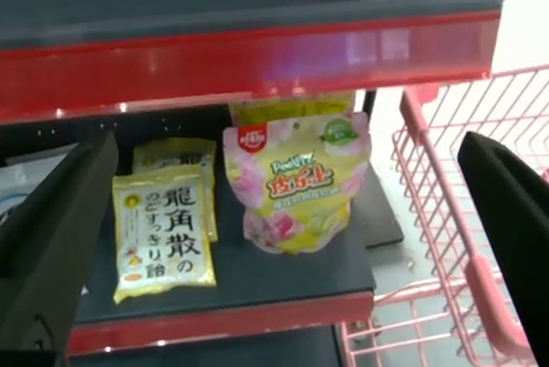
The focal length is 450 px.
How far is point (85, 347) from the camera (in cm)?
57.5
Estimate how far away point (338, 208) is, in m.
0.585
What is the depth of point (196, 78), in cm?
25.1
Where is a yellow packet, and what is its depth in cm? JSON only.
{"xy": [164, 248], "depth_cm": 60.2}
